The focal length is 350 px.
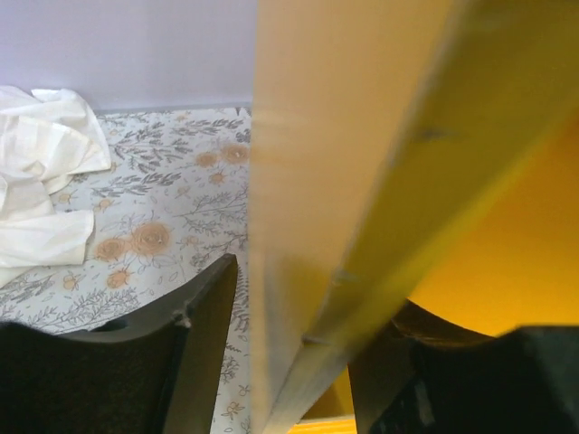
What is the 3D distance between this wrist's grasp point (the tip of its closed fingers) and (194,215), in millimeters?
292

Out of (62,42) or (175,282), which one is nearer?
(175,282)

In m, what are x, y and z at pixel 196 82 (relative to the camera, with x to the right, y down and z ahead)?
(-0.146, -0.215, 0.538)

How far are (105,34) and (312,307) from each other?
0.518m

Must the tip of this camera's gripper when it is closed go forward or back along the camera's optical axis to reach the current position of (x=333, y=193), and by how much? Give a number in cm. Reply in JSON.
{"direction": "back", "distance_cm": 7.2}

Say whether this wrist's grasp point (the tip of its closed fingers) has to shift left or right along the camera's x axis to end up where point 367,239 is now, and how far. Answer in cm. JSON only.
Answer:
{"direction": "right", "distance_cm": 1.8}

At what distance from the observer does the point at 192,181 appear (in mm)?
450

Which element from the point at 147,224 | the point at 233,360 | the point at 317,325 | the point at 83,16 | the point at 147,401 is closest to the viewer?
the point at 147,401

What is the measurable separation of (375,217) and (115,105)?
57.1 centimetres

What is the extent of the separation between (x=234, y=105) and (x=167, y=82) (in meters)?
0.104

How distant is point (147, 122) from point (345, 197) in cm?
51.0

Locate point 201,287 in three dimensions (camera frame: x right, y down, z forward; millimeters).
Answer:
(-28, 20, 107)

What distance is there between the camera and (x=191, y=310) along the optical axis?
3.52 inches

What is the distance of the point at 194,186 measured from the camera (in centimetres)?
44.5

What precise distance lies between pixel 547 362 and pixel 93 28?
0.563 m

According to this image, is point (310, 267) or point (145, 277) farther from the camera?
point (145, 277)

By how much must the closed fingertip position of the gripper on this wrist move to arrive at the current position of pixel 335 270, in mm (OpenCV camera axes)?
(13, -8, -76)

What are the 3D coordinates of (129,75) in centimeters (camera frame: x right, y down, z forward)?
(-23.5, -21.3, 50.5)

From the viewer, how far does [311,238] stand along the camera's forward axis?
0.305 ft

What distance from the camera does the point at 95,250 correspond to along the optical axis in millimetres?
373

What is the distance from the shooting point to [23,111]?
423 millimetres

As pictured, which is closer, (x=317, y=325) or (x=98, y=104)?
(x=317, y=325)

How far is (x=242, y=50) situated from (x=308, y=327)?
51.8 cm

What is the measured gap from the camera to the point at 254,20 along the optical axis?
0.490 m

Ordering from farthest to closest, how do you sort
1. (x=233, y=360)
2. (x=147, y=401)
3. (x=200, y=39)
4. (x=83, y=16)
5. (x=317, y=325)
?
1. (x=200, y=39)
2. (x=83, y=16)
3. (x=233, y=360)
4. (x=317, y=325)
5. (x=147, y=401)

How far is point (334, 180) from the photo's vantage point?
0.078 meters

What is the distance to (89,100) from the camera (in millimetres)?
516
